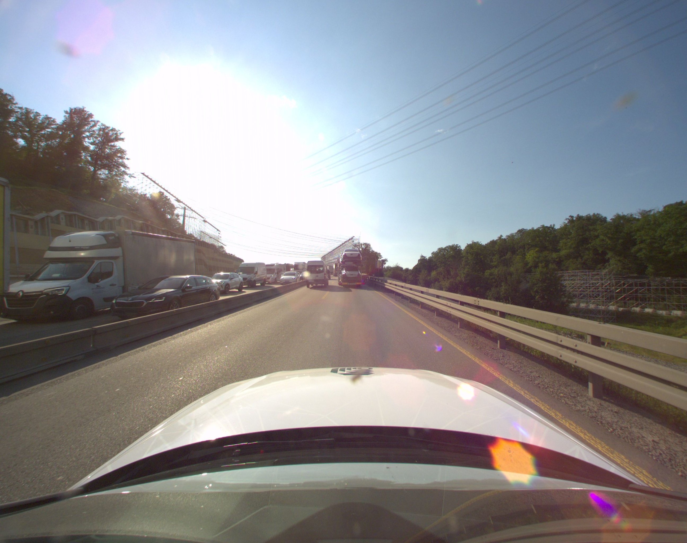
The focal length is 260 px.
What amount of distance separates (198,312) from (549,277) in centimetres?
7641

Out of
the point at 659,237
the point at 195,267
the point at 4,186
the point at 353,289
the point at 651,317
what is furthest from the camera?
the point at 659,237

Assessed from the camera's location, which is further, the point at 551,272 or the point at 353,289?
the point at 551,272

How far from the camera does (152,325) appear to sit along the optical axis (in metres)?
6.43

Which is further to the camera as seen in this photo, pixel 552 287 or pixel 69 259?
pixel 552 287

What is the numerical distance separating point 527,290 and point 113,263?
272ft

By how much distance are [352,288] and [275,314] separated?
1450 cm

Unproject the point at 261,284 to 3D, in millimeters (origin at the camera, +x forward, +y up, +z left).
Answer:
(29563, -1685, 9992)

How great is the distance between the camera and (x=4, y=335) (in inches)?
262

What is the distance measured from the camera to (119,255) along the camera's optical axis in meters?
10.2

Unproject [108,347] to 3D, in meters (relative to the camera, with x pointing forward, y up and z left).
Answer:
(5.08, -1.52, 4.74)

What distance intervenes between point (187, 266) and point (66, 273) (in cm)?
493

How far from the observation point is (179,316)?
295 inches

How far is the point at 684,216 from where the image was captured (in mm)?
66202

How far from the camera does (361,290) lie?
2022 cm

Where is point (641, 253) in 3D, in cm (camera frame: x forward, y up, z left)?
(7497, 472, -8543)

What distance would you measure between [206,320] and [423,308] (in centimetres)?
814

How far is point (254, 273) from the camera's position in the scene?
26325mm

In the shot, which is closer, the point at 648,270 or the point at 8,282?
the point at 8,282

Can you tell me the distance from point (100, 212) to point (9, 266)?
296 feet

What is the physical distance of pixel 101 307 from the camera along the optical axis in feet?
31.1

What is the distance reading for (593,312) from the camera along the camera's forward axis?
7402 cm

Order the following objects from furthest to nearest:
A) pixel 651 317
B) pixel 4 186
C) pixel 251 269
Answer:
1. pixel 651 317
2. pixel 251 269
3. pixel 4 186
